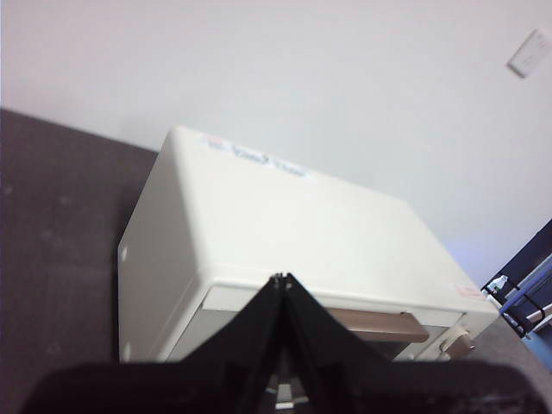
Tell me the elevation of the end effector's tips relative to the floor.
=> 29.4 cm
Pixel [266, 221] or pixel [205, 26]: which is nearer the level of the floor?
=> Pixel [266, 221]
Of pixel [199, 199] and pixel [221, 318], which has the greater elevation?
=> Pixel [199, 199]
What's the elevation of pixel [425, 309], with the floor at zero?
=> 19.8 cm
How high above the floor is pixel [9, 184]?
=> 0.0 cm
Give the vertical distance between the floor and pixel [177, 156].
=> 20.1 cm
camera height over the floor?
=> 37.1 cm
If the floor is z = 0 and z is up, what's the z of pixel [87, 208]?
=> 0.0 cm
